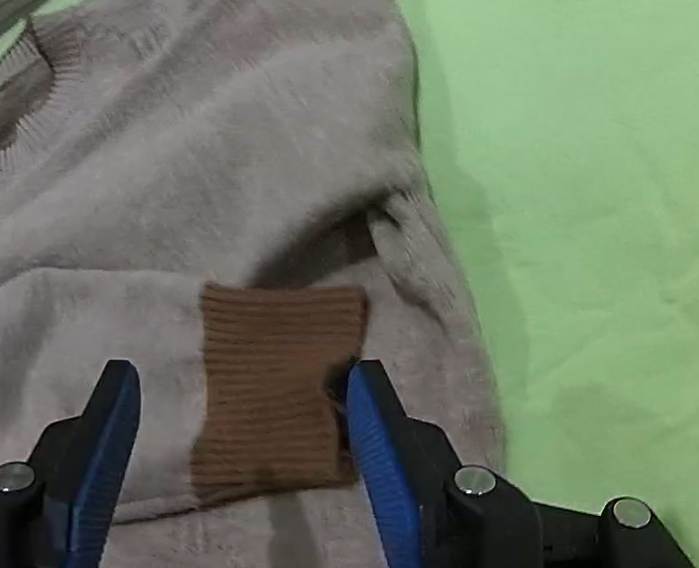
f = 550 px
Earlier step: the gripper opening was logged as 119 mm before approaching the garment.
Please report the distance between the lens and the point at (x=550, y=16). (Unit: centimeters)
19.5 centimetres
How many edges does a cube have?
12 edges
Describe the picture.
A grayish-beige sweater with a brown ribbed cuff lies on a light green surface, with a black and blue gripper in front of it.
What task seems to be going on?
The robot seems to be folding or arranging a piece of clothing.
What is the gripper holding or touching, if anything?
Possibly touching the sweater's cuff; no clear grip
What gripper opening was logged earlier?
The logged gripper opening was 119 mm.
